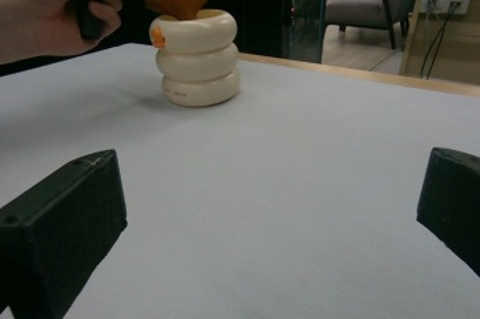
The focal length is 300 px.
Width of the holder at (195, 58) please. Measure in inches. About 3.8 in.
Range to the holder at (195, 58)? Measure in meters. About 0.339 m.
